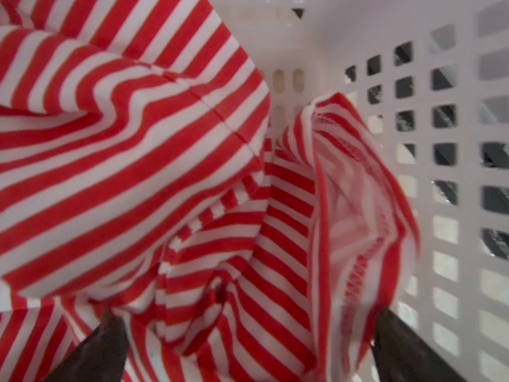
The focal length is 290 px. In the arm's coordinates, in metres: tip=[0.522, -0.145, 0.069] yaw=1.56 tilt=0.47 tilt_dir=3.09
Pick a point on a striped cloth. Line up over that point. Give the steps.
Striped cloth: at (69, 176)
Going straight down, the gripper lands at: (245, 304)
Gap right in the picture ≈ -0.063 m
Gap up in the picture ≈ 0.046 m
Picture right, in the arm's axes = (cos(yaw), sin(yaw)) = (cos(1.56), sin(1.56)) = (0.011, 1.000)
Picture up, in the arm's axes = (-sin(yaw), cos(yaw)) = (-1.000, 0.011)
Move = gap right · picture right + gap up · picture up = -0.063 · (0.011, 1.000) + 0.046 · (-1.000, 0.011) = (-0.047, -0.062) m
New position = tip + move = (0.522, -0.145) + (-0.047, -0.062) = (0.475, -0.207) m
Distance to move = √((-0.047)² + (-0.062)²) = 0.078 m
Lined up already (within 0.02 m)? 0.078 ≥ 0.02, so no
